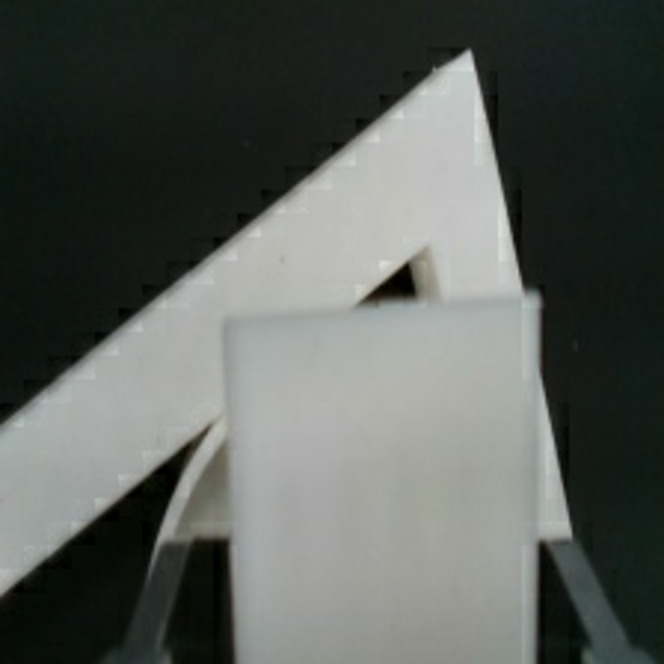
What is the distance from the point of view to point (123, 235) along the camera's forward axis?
5.43 inches

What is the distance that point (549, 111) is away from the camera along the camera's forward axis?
0.149 m

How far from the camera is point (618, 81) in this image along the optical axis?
0.494ft

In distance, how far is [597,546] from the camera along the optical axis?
0.167 meters

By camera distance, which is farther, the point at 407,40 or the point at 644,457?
the point at 644,457

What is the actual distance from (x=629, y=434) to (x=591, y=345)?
0.024 metres

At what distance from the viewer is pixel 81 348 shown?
0.459ft

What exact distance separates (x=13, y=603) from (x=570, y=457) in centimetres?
18.3

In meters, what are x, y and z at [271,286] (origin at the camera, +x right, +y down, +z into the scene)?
(-0.016, -0.006, 0.114)

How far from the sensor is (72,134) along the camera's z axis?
0.134 metres

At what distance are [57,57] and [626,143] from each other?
17.4 centimetres

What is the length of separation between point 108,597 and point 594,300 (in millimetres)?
167

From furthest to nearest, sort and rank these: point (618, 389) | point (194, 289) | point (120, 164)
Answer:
1. point (618, 389)
2. point (120, 164)
3. point (194, 289)

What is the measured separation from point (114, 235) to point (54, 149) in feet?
0.067

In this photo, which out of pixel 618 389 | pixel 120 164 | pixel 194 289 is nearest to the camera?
pixel 194 289

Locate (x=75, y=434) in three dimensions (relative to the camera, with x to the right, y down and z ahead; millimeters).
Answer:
(-62, 14, 112)

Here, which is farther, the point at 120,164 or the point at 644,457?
the point at 644,457

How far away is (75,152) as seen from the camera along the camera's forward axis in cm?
13.4

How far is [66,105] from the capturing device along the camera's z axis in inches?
5.22

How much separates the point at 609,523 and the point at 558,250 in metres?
0.059

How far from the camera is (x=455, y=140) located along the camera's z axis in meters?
0.117

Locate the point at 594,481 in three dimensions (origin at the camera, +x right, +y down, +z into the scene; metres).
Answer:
(0.090, 0.030, 0.164)

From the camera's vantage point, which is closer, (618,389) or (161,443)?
(161,443)
